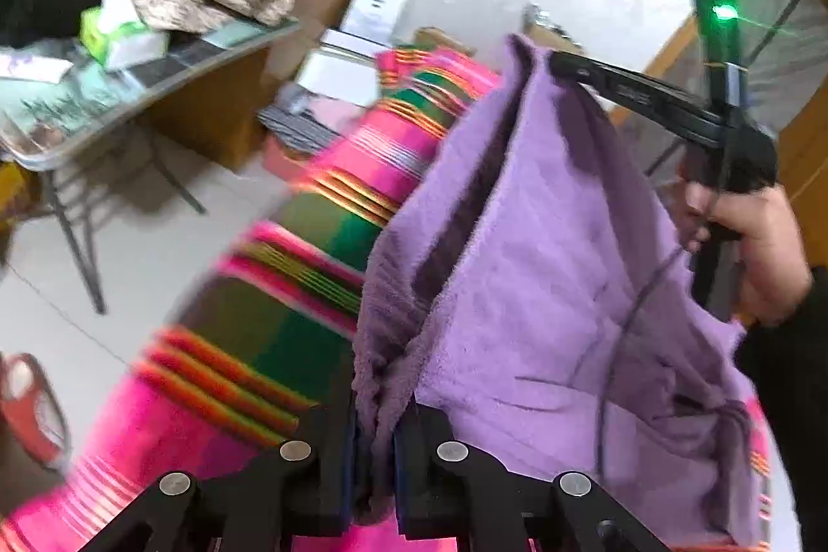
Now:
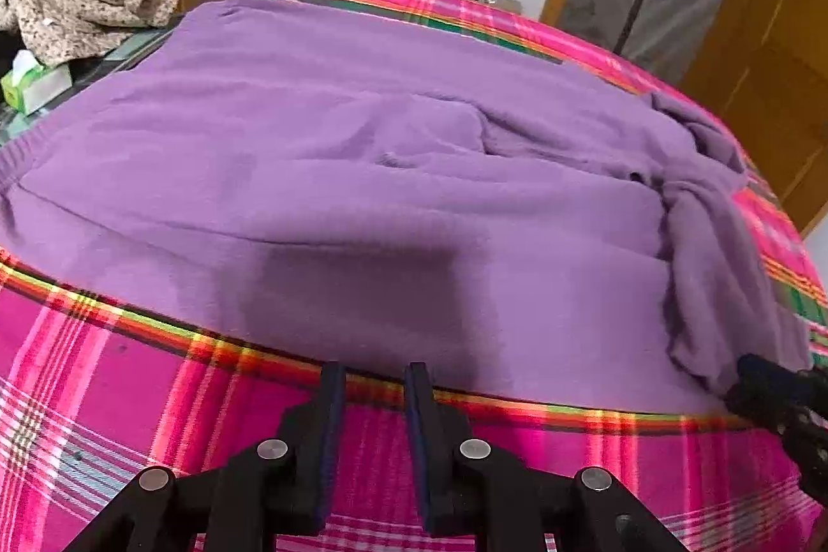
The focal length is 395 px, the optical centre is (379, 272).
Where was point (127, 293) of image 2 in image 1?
hidden
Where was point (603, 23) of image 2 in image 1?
[644, 146]
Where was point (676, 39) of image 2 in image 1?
hidden
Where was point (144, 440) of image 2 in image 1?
out of view
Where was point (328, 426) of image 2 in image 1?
on the gripper
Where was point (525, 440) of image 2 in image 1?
out of view
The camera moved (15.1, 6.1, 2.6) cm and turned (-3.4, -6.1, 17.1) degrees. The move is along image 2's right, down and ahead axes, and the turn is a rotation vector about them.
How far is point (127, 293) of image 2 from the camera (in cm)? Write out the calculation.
Match in image 1: hidden, so can't triangulate
Estimated depth ≈ 13.4 cm
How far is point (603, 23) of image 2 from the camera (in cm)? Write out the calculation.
Match in image 1: (644, 146)
Lens distortion: too large to triangulate
Estimated depth ≈ 119.9 cm
